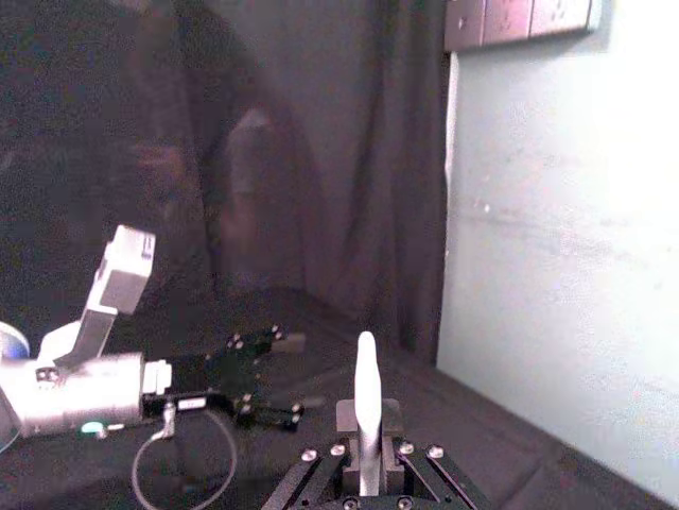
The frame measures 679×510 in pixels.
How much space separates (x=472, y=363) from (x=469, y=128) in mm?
509

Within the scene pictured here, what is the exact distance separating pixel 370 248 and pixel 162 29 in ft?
1.825

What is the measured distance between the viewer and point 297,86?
30.74 inches

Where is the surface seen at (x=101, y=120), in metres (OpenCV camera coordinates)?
(-0.382, -0.217, 0.667)

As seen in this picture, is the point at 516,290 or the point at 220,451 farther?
the point at 516,290

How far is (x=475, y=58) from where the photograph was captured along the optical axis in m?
0.799

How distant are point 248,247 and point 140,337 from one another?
10.35 inches

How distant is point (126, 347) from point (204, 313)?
0.489 ft

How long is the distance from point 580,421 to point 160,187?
86.9 cm

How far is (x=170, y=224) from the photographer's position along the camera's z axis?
768 millimetres

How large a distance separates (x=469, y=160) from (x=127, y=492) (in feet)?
2.554

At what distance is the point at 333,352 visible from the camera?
0.655m

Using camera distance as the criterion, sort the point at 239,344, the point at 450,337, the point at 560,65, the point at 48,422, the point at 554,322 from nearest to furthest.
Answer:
the point at 48,422
the point at 239,344
the point at 560,65
the point at 554,322
the point at 450,337

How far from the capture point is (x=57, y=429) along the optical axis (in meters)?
0.321

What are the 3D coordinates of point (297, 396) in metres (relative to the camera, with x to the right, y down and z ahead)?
(-0.054, 0.184, 0.545)

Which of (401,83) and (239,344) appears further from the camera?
(401,83)

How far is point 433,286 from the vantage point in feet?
3.015

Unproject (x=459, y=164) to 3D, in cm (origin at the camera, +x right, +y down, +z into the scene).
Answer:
(25.4, -19.1, 87.4)

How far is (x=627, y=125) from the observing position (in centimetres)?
62.1

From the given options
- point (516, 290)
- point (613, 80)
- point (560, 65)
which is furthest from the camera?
point (516, 290)

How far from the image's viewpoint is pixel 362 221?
89.9cm

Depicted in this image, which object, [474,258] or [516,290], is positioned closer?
[516,290]

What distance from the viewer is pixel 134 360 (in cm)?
35.1
